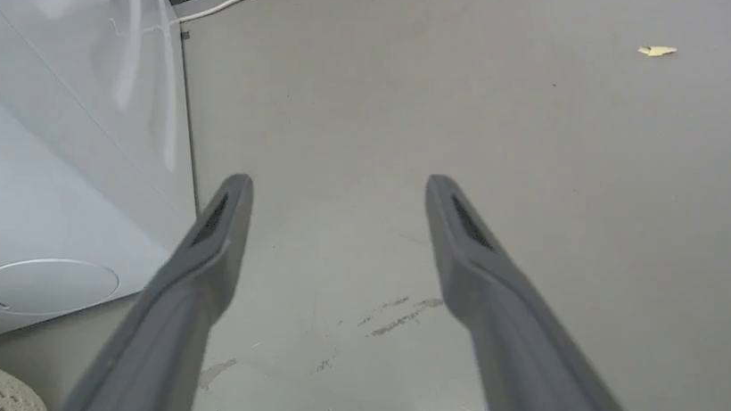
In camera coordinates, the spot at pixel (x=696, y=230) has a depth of 44.4 cm.
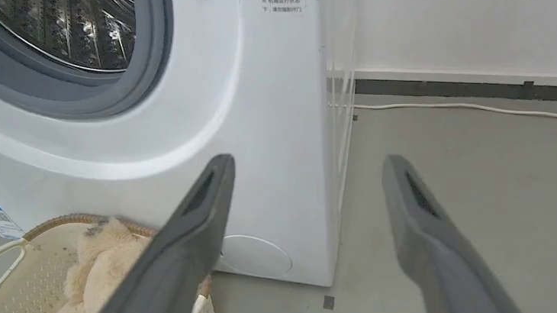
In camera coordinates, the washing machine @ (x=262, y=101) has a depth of 33.8 cm.
